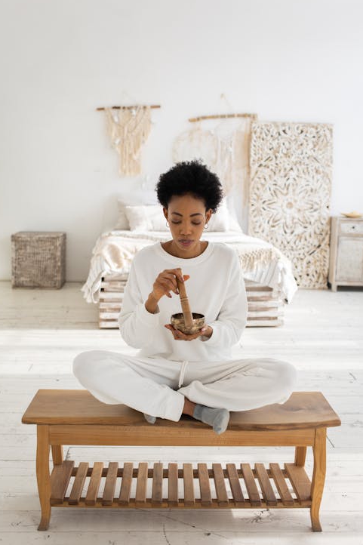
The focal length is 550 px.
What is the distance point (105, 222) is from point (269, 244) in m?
1.94

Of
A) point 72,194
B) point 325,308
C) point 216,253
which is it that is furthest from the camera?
point 72,194

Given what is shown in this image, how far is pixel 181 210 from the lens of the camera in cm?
174

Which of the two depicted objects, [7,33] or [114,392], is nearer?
[114,392]

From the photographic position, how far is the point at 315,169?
5332mm

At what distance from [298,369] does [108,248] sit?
5.27 ft

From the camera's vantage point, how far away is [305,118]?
5340 millimetres

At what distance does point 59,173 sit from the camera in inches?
209

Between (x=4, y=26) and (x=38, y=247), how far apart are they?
6.81ft

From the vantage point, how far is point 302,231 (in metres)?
5.40

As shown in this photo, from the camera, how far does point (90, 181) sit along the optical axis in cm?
535

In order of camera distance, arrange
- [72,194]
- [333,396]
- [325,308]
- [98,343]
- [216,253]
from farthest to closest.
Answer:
[72,194]
[325,308]
[98,343]
[333,396]
[216,253]

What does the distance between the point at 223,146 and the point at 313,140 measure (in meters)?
0.87

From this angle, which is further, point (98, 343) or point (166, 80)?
point (166, 80)

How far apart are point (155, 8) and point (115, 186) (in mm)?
1689

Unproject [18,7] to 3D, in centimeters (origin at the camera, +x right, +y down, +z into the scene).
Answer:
(-150, -244, 504)

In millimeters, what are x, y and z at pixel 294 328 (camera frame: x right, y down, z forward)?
(804, 399, 3886)

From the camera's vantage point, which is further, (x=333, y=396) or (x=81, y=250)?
(x=81, y=250)

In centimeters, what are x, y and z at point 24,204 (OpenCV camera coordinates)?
(-153, -66, 533)

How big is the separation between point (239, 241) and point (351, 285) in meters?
1.73

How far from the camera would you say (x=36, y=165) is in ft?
17.3

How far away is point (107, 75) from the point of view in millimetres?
5198

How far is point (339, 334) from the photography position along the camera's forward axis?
12.2 feet
